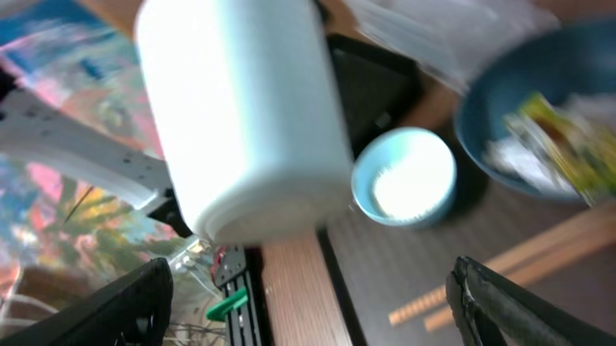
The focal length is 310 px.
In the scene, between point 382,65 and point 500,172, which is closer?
point 500,172

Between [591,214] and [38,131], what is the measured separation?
1.828ft

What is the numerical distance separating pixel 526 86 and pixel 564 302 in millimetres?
229

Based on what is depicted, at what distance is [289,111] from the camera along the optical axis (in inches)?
3.96

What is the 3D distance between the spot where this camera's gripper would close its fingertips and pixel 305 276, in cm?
35.6

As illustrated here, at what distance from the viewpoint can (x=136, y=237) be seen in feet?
4.41

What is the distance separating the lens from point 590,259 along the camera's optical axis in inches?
10.32

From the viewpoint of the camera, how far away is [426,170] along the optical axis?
0.38m

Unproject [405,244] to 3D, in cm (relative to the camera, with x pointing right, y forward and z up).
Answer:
(11.8, 36.5, -8.6)

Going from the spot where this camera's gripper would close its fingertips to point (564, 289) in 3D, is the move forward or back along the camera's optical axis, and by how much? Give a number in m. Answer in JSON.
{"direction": "forward", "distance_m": 0.168}

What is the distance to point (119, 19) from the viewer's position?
2.498 ft

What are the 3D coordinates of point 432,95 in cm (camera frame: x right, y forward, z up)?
(18.1, 44.3, 10.8)

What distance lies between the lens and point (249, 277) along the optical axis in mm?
470

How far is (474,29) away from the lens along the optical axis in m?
0.44

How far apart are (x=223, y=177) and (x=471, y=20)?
0.50 metres

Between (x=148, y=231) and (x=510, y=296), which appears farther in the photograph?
(x=148, y=231)

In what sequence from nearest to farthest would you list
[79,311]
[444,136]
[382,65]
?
[79,311] < [444,136] < [382,65]

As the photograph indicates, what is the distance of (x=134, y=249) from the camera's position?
1388 mm

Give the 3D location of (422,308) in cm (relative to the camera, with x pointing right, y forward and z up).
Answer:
(12.1, 32.2, -14.3)

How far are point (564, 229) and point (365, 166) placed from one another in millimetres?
210

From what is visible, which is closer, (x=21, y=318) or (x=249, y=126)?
(x=249, y=126)

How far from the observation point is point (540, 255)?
0.930ft

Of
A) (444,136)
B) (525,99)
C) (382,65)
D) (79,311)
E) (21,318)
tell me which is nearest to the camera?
(79,311)

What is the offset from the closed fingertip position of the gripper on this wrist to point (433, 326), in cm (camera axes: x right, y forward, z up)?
(12.8, 21.3, -11.9)

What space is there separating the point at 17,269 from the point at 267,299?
4.490 feet

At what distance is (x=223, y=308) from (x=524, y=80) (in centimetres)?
49.0

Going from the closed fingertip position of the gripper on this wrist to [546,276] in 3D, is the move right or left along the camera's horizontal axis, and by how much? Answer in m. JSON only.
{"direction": "right", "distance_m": 0.214}
